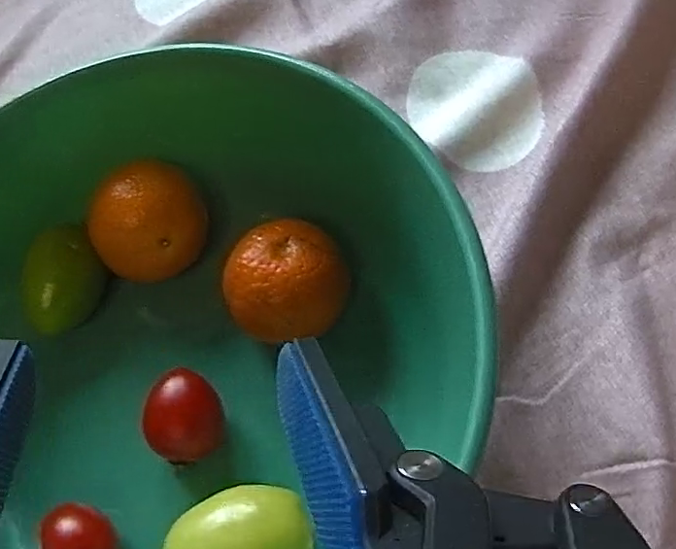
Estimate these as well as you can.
Looking at the darker green fruit at pixel [60, 278] and point [337, 113], the camera sits closer to point [337, 113].
The yellow-green oval fruit at pixel [235, 543] appears at a camera distance of 15.7cm.
Looking through the camera, the red tomato at pixel [182, 414] is about 18.4cm away.
The camera is separated from point [477, 272] by 13.7cm.
Judging by eye, point [104, 505] is 19.5cm from the camera.
